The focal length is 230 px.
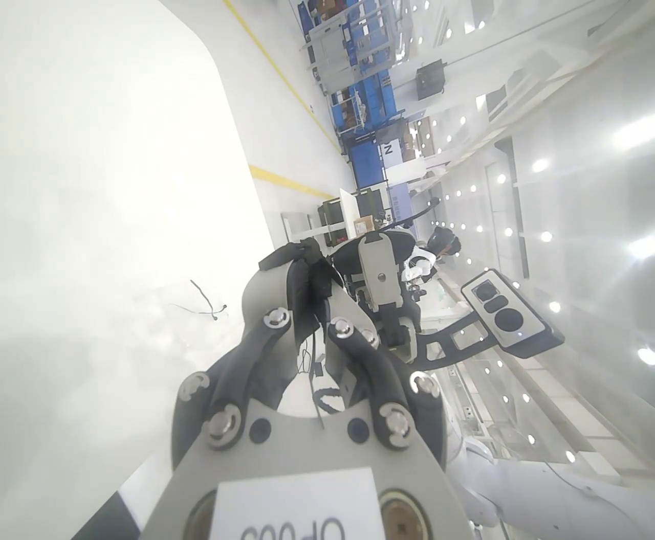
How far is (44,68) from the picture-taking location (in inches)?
8.48

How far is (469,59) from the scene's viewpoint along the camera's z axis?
4.388 m

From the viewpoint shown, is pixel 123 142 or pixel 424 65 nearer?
pixel 123 142

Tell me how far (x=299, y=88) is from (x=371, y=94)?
7.880ft

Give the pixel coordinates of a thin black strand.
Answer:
(315, 403)

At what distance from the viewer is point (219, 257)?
386 mm

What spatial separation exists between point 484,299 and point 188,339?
0.340 meters

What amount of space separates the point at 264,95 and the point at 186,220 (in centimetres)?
258.5

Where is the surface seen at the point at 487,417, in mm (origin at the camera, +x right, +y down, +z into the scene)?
(3669, 3169, 4844)

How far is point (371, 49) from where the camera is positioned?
4308 mm

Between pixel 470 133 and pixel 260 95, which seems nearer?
pixel 260 95

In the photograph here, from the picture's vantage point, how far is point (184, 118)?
1.213ft

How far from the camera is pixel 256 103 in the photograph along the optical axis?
2.111m

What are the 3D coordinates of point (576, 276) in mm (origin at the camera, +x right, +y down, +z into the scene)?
(4588, 152, 3998)

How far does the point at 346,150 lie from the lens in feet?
19.086

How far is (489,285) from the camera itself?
19.9 cm

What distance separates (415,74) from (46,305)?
644.7 centimetres
